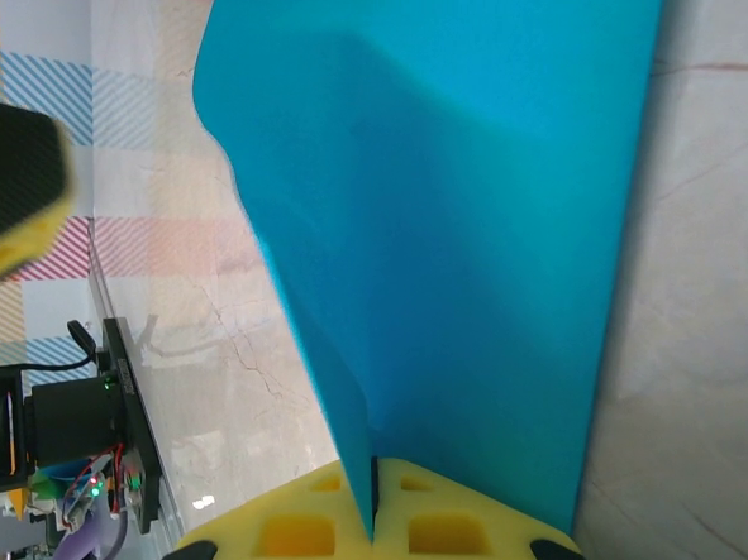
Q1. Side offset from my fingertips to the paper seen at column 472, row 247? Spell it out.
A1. right fifteen millimetres

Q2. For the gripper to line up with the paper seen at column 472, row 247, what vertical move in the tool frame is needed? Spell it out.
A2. up forty-six millimetres

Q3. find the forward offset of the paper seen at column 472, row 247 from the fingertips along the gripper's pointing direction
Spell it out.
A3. five millimetres

